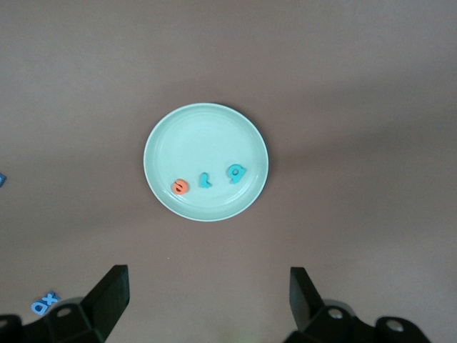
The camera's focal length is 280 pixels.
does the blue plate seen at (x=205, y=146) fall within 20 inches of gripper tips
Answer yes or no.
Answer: yes
